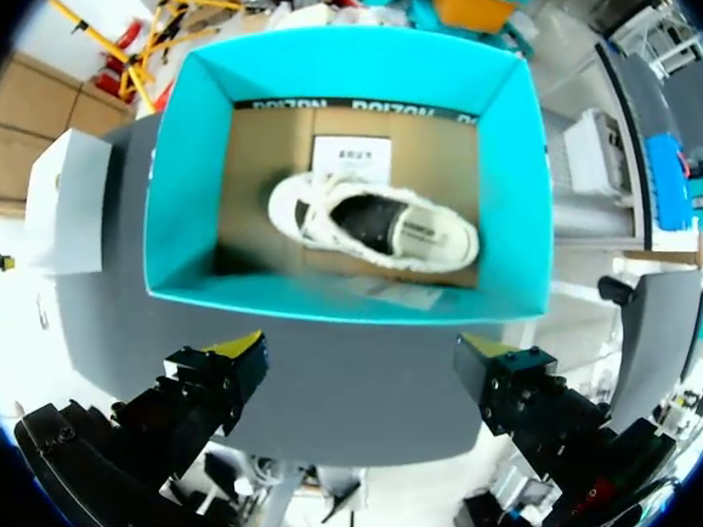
Input: Which way does the teal box at (237, 69) travel if it's shoved inward, toward the photo's middle, left or right?
A: left
B: right
Output: B
Input: As a diptych made by cutting this image in two, which panel shows the part of the teal box at (237, 69), left or right?
A: left
B: right
Output: A
